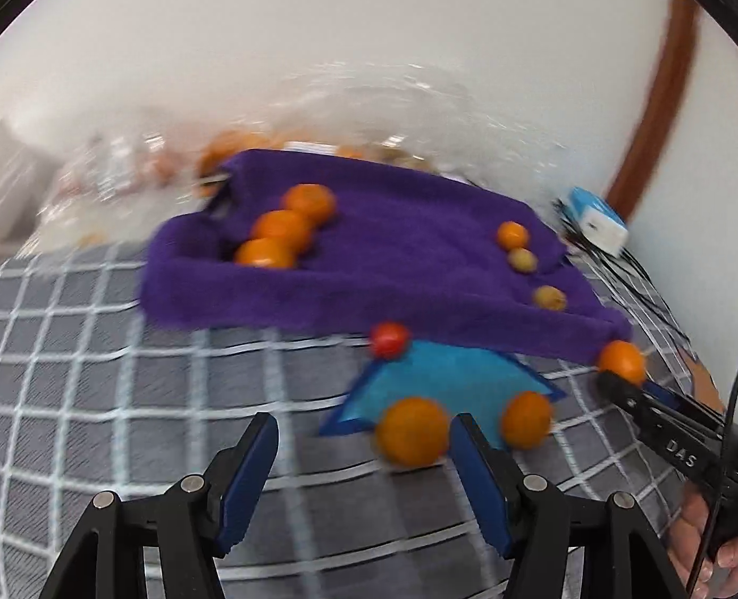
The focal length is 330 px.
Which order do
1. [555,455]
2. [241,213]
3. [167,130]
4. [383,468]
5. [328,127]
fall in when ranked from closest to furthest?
[383,468] < [555,455] < [241,213] < [167,130] < [328,127]

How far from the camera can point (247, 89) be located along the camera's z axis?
1.170ft

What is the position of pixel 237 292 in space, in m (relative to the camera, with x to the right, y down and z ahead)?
(-0.070, -0.005, 0.167)

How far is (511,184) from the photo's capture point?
0.434m

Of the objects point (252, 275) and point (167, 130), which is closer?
point (252, 275)

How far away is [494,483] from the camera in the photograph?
6.8 cm

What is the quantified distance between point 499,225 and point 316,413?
29.2cm

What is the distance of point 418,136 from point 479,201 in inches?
4.88

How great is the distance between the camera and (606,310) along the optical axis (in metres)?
0.221

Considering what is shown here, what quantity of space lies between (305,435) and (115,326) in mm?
137

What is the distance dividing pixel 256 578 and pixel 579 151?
2.380 ft

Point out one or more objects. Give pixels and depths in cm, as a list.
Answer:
- loose orange [412, 431]: 13.2 cm
- small red fruit [391, 339]: 17.6 cm

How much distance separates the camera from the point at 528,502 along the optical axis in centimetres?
6.0

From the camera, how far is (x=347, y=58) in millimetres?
355

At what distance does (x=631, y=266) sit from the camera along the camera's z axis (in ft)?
1.523

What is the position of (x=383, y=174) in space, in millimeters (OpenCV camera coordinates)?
(15, -132, 327)

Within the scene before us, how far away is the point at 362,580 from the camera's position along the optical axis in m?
0.095

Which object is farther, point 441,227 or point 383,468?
point 441,227
